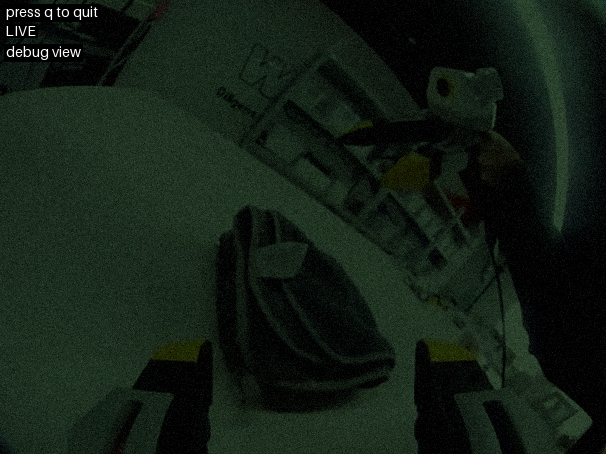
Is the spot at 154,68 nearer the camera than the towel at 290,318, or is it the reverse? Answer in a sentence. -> Of the spot at 154,68 and the towel at 290,318, the one in front from the camera's view is the towel at 290,318.
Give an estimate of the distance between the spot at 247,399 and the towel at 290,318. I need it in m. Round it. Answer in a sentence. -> Measured point to point, the spot at 247,399 and the towel at 290,318 are 0.07m apart.
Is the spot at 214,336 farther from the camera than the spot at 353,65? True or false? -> False.
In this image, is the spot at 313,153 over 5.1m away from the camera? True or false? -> False.
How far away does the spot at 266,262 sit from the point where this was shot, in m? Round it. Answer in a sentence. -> The camera depth at the spot at 266,262 is 0.18m.
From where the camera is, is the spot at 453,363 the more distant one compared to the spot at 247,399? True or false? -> False.
